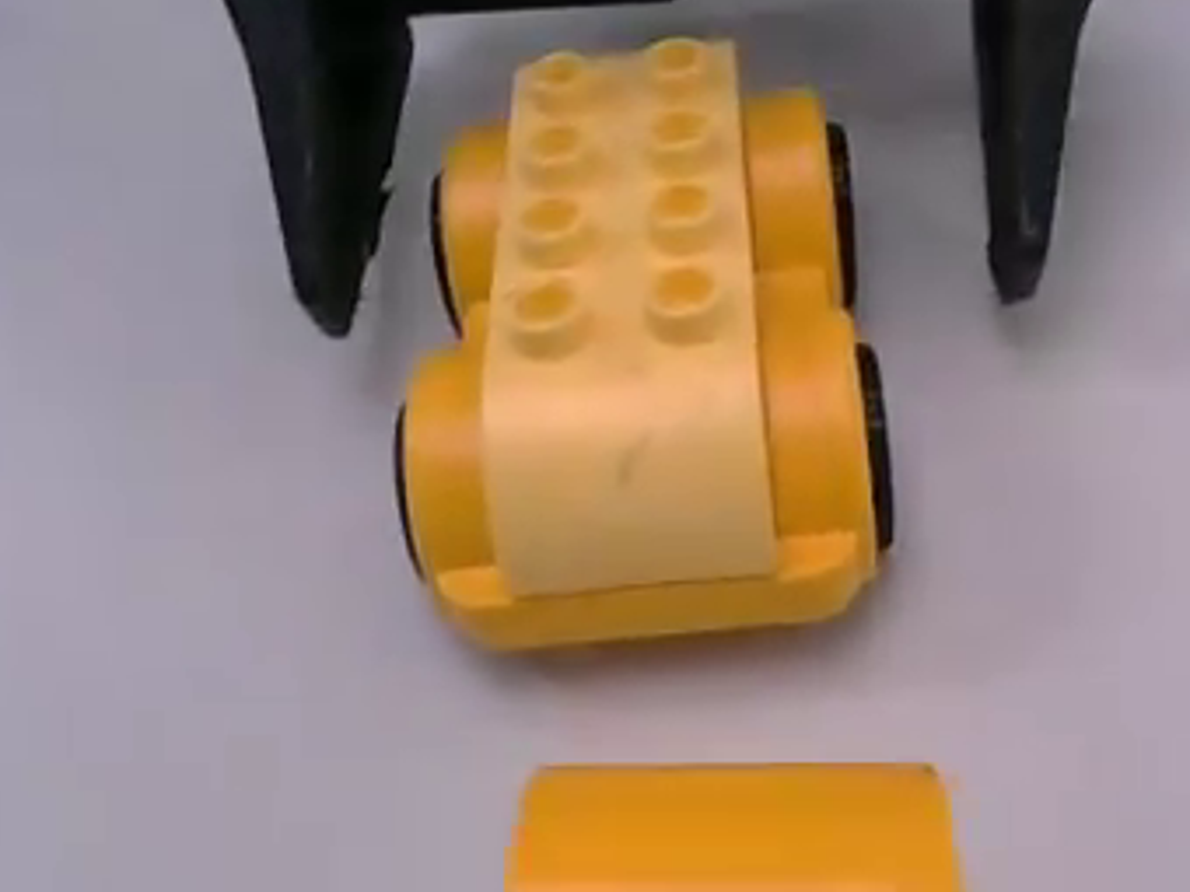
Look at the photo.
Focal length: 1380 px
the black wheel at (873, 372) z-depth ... 0.170 m
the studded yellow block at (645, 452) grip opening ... 0.053 m
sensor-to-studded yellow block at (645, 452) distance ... 0.154 m
